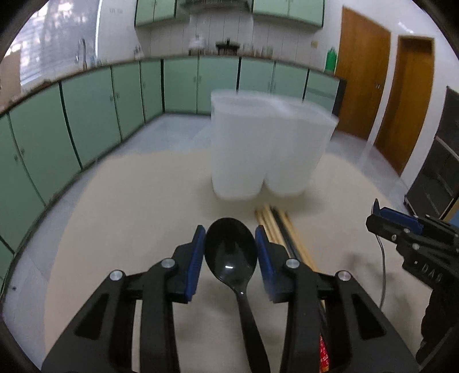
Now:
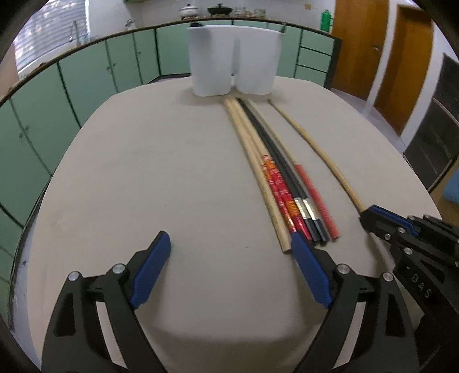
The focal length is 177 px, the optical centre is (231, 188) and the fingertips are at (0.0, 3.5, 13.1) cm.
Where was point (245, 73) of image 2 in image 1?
[280, 169]
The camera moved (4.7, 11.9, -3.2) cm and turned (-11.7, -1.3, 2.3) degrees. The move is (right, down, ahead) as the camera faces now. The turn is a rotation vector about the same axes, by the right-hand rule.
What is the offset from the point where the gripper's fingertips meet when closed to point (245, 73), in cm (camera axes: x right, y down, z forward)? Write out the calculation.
Same point in image 1: (280, 169)
Lens distortion: too large to triangulate
Estimated depth ≈ 24.1 cm
Right of the camera ≈ 2.3 cm
Down from the camera ≈ -18.6 cm
Offset = (right, down, depth) − fingertips = (2.3, -18.6, 24.1) − (0.0, 3.5, 13.1) = (2.3, -22.1, 11.0) cm
Would closing now pinch that exact spot? no
